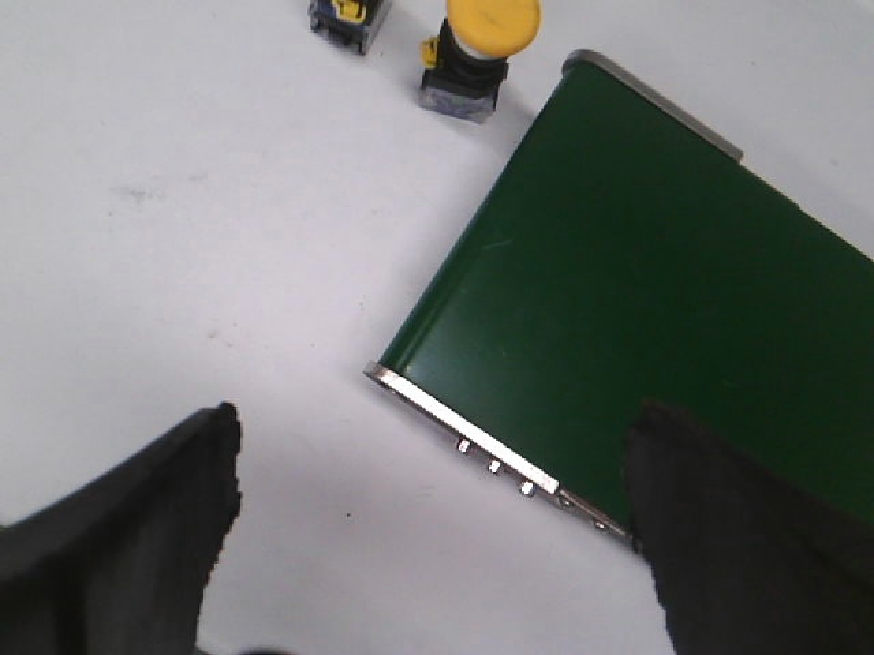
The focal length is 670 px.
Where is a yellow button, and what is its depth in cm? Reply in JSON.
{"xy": [496, 27], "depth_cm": 26.2}
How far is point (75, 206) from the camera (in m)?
0.296
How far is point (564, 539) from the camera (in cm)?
31.5
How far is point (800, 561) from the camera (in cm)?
7.1
